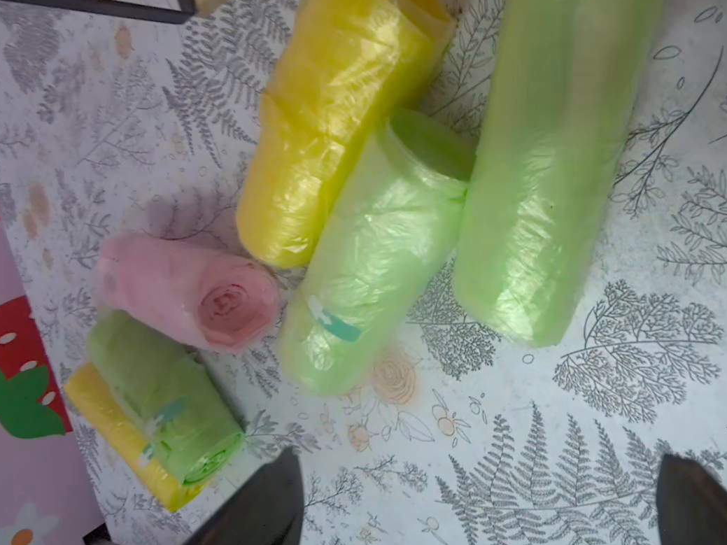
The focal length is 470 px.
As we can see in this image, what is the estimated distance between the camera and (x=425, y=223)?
0.191m

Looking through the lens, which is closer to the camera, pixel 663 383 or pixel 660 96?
pixel 660 96

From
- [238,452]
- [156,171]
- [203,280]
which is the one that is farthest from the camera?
[238,452]

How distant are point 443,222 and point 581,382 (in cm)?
9.6

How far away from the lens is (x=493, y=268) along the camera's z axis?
168mm

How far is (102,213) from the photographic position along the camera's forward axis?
46.4 centimetres

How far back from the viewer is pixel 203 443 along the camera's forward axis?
0.379 m

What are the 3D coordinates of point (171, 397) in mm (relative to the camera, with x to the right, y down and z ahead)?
(-129, 80, 388)

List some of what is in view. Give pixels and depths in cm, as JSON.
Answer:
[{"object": "single pink roll", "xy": [190, 303], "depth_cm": 29.3}]

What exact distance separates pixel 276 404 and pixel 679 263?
0.940 feet

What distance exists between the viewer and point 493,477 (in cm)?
25.4

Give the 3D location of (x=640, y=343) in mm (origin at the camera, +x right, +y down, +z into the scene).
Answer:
(117, 29, 181)

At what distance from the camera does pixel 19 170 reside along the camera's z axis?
55.1 centimetres

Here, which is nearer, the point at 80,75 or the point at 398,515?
the point at 398,515

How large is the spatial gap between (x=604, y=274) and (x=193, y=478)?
330 millimetres

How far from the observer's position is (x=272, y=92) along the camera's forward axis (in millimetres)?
222

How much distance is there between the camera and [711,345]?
6.39 inches

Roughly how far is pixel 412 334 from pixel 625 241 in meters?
0.128
